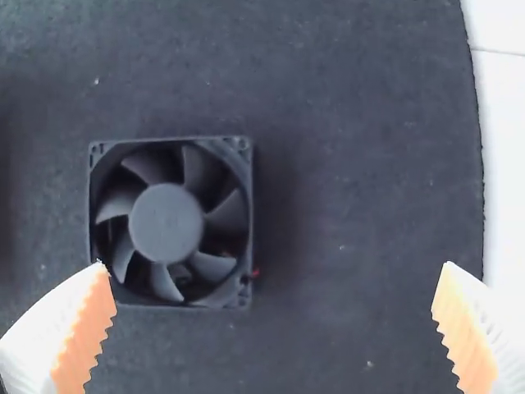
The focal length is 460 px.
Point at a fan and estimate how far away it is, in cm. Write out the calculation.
Location: (170, 227)
Edge pixels: (146, 294), (194, 143)
Apparent size = sqrt((194 - 146)^2 + (294 - 143)^2) = 158 px
Physical size ≈ 8.8 cm
Depth = focal length * physical size / apparent size = 460 * 8.8 / 158 = 25.6 cm
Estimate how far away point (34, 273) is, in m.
0.270
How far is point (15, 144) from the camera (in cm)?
26.8
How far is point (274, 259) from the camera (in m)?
0.269
